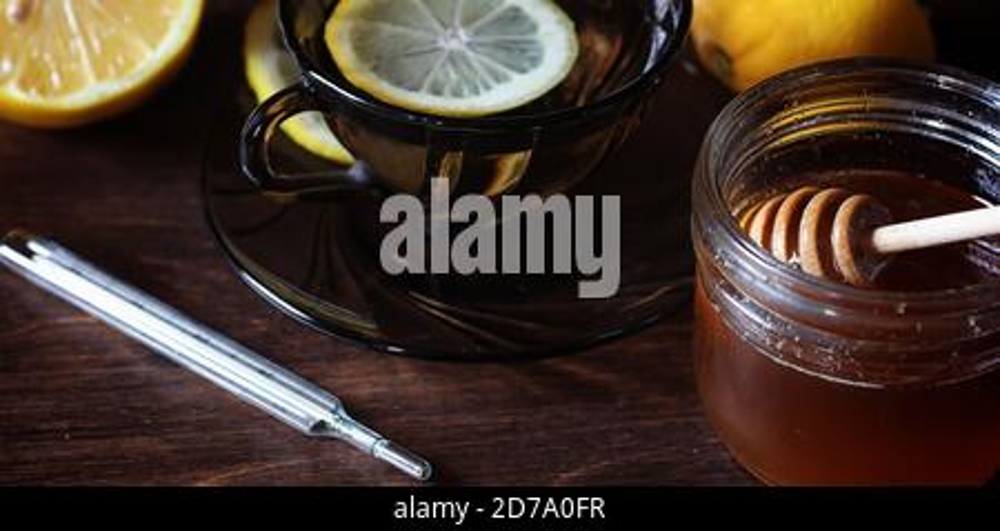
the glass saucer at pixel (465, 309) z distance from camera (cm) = 63.9
